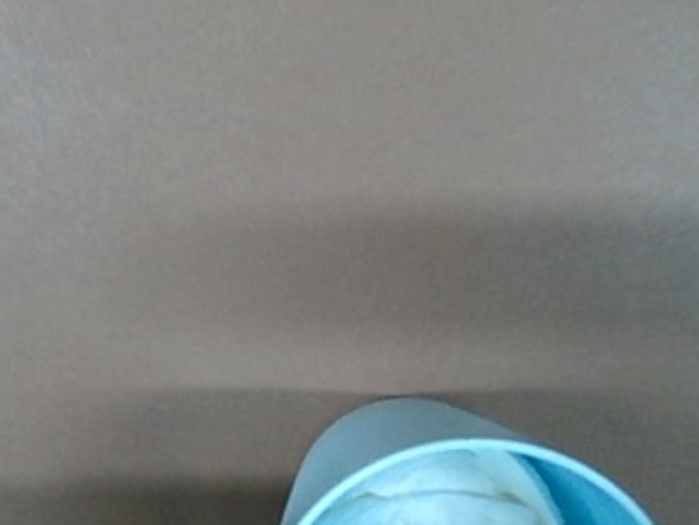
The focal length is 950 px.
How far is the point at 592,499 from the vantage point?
19.3 cm

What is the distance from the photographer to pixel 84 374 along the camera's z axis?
23.7cm

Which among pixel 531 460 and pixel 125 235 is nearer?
pixel 531 460

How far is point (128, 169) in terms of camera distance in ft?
0.769

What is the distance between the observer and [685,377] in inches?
10.12

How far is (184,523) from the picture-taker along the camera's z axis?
24.4cm

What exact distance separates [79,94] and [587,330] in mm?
142

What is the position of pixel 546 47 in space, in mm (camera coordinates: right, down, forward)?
(47, -53, 245)

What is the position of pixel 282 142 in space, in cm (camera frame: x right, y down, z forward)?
(-1.7, -3.0, 23.9)

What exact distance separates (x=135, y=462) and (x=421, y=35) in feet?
0.428

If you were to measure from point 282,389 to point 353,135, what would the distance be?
67 millimetres

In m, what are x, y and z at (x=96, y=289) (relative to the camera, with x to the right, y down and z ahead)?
(-0.065, 0.007, 0.236)

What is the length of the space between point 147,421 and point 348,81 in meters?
0.100

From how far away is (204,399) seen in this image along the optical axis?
9.52 inches

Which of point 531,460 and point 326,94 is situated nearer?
point 531,460

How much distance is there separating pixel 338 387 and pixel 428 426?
47 millimetres

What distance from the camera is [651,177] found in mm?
251

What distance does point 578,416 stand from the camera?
25.4 cm

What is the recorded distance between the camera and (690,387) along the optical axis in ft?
0.845

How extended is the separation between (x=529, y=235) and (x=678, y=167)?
0.133ft
